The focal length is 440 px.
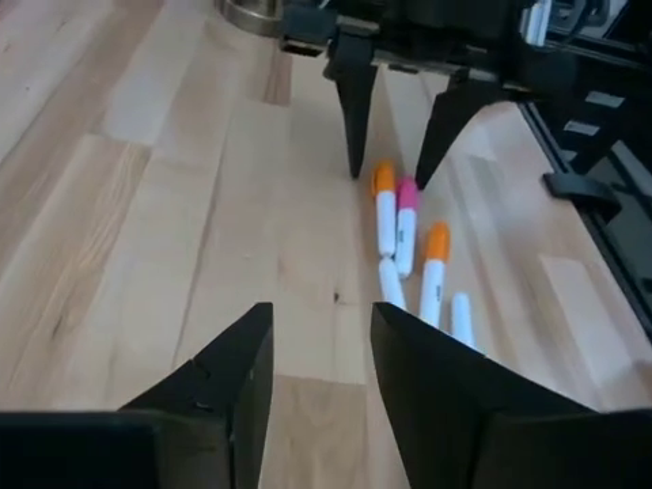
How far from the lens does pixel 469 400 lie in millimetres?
64

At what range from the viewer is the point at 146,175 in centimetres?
26.2

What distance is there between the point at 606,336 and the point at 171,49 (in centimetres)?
38.2

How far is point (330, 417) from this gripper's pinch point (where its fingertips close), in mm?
102

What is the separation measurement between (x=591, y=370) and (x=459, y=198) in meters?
0.136

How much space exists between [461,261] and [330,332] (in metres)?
0.107

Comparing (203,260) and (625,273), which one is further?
(625,273)

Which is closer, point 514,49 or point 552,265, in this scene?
point 514,49

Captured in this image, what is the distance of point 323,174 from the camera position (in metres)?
0.307

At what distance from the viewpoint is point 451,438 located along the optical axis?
69mm

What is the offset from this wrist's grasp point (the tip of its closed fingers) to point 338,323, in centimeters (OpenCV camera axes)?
(0.6, 2.1, 11.9)

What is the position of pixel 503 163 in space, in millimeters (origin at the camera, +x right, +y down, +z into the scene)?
(146, -67, 378)

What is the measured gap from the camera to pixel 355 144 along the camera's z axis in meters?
0.300

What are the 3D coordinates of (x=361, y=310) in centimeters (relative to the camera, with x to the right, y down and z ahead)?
(1.9, 3.5, 23.9)

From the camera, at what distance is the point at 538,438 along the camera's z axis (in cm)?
5.1

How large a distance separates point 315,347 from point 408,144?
0.206 metres

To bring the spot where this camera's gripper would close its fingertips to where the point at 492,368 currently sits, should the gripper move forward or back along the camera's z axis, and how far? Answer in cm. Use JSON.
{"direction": "back", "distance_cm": 3.6}

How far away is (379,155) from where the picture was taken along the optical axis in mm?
340

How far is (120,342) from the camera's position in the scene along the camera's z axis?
19.0 centimetres

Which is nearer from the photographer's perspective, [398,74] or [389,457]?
[389,457]

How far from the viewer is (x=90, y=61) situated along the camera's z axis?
12.81 inches

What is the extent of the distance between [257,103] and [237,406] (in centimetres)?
31.6

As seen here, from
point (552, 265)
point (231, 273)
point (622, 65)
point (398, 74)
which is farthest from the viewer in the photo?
point (622, 65)

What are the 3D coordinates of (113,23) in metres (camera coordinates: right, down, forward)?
(-0.187, -0.194, 0.371)

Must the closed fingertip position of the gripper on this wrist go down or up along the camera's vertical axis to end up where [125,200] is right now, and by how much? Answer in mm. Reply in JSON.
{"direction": "up", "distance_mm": 46}

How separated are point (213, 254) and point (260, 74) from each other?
0.677 ft

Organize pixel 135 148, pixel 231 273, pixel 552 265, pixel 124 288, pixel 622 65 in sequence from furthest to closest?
pixel 622 65 > pixel 552 265 > pixel 135 148 > pixel 231 273 > pixel 124 288
